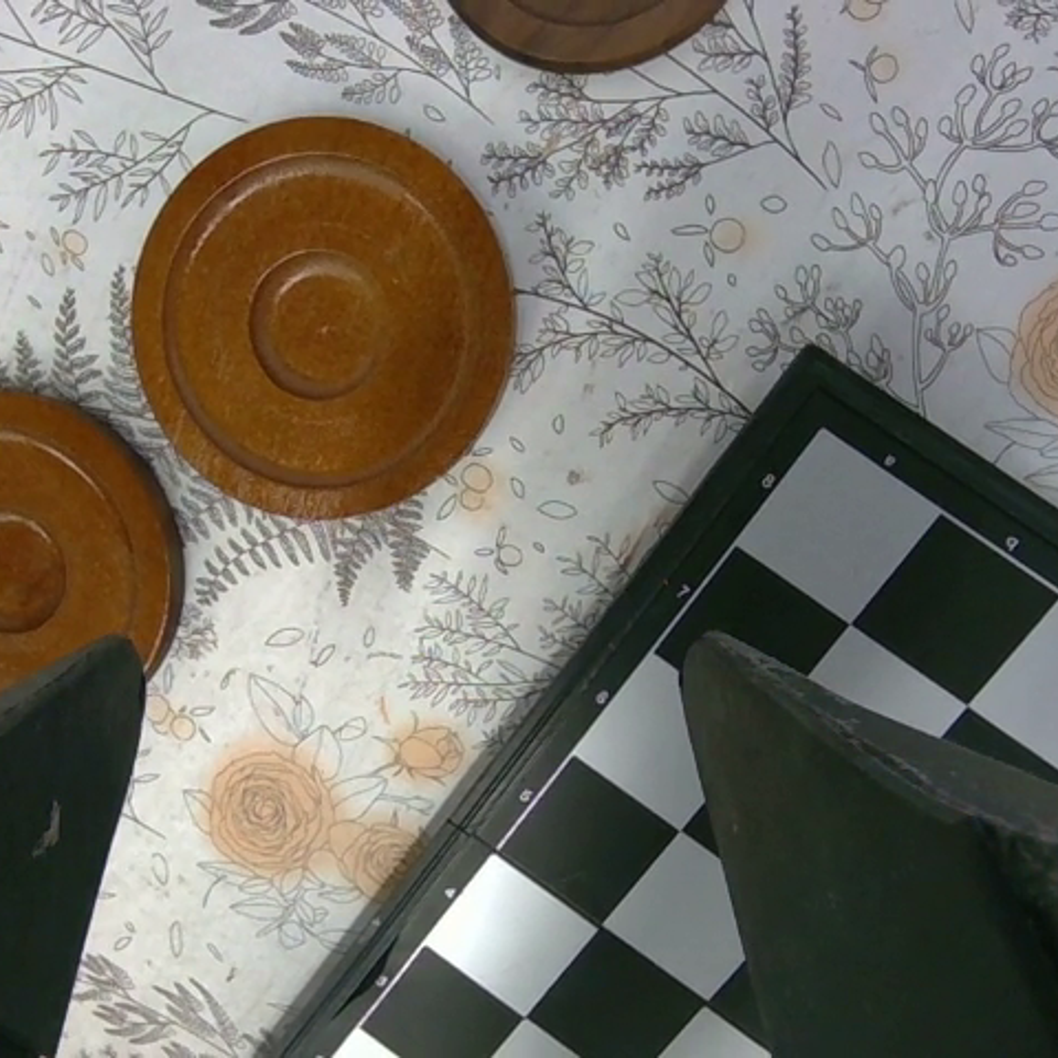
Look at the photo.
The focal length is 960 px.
Input: The coaster located at x=320, y=276 — how wide is it in reality? No need to be exact. Say it as you would aloud.
Output: eleven centimetres
Input: the depth at the coaster located at x=320, y=276? No need to be exact. Say it as you would aloud.
Output: twenty-seven centimetres
Input: Range to the chessboard? No need to be exact. Say it as you would aloud.
Output: twenty-four centimetres
